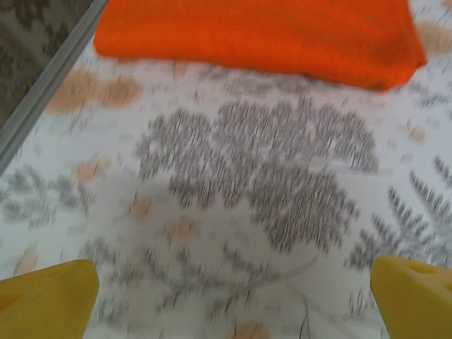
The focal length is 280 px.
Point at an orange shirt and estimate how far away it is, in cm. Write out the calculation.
Location: (261, 36)
Endpoints: (94, 45), (421, 45)
Size in the image = 421 - 94 = 327 px
True size ≈ 23.9 cm
Distance = focal length · true size / size in the image = 280 · 23.9 / 327 = 20.5 cm
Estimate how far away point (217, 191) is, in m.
0.17
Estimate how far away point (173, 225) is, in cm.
15.9
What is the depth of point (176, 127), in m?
0.19
